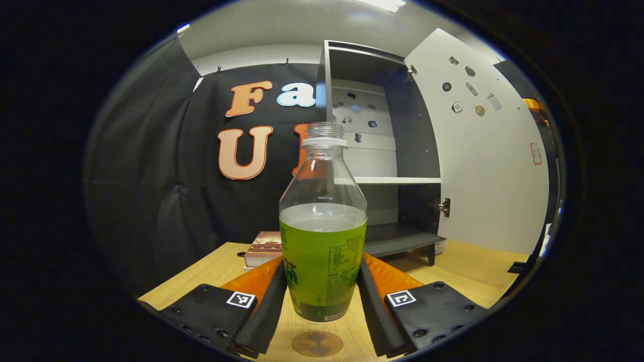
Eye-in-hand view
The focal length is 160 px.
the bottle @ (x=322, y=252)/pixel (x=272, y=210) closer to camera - The bottle @ (x=322, y=252).
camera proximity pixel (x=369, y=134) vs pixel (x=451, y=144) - Pixel (x=451, y=144).
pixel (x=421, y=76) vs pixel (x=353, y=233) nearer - Pixel (x=353, y=233).
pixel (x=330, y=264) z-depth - 9.1cm.
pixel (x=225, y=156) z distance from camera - 73.6cm.
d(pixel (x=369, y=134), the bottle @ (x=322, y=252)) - 69.2cm.
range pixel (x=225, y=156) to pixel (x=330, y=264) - 85.3cm.
